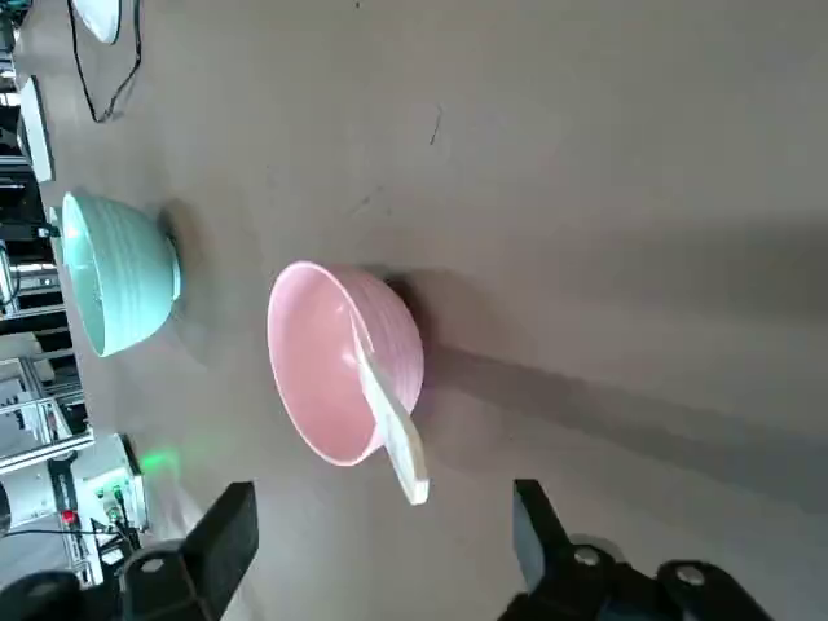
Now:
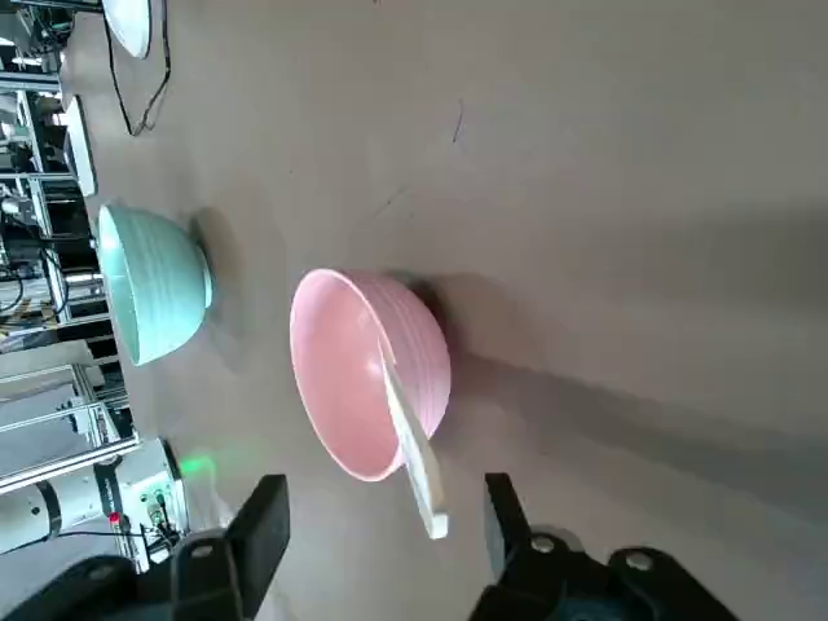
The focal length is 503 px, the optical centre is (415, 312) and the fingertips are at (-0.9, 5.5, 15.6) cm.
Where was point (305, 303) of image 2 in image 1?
[284, 294]
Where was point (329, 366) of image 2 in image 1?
[306, 356]
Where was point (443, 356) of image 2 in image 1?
[417, 347]
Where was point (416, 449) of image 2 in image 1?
[398, 427]
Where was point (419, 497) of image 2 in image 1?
[400, 472]
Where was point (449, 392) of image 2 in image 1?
[422, 381]
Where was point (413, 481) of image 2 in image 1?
[393, 459]
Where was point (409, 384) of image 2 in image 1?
[387, 371]
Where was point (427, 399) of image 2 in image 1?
[403, 385]
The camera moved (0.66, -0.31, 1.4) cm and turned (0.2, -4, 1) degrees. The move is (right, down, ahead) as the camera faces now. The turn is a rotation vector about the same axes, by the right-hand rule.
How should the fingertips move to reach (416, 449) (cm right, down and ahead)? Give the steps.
In image 1: (398, 427)
Lens distortion: small
Without the rotation = (398, 427) rotated by (-0.2, 4, -1) degrees = (435, 429)
Parallax in y = 429 - 449 = -20 px
Pixels from centre = 429 - 312 = 117 px
Depth = (focal length * move down - pixels from centre * move ahead) / parallax = (503 * (-0.31) - 117 * 1.4) / (-20) = (-155.93 - 163.8) / (-20) = -319.73 / (-20) = 16.0 cm
Right of the camera = (x - centre x) * depth / focal length = (416 - 415) * 16.0 / 503 = 0.0 cm
Down from the camera = (y - centre y) * depth / focal length = (449 - 312) * 16.0 / 503 = 4.4 cm
From the fingertips = (right, down, depth) - fingertips = (0.0, 4.4, 16.0) - (-0.9, 5.5, 15.6) = (0.9, -1.1, 0.4) cm
If I closed now, would that point be between the fingertips? maybe
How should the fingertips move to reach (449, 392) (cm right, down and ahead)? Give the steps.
In image 1: (422, 381)
Lens distortion: small
Without the rotation = (422, 381) rotated by (-0.2, 4, -1) degrees = (458, 383)
Parallax in x = 458 - 449 = 9 px, too small to triangulate
Estimated depth ~ 27.4 cm
Right of the camera = (x - centre x) * depth / focal length = (449 - 415) * 27.4 / 503 = 1.9 cm
Down from the camera = (y - centre y) * depth / focal length = (392 - 312) * 27.4 / 503 = 4.4 cm
From the fingertips = (right, down, depth) - fingertips = (1.9, 4.4, 27.4) - (-0.9, 5.5, 15.6) = (2.8, -1.1, 11.8) cm
If I closed now, would that point be between the fingertips? no
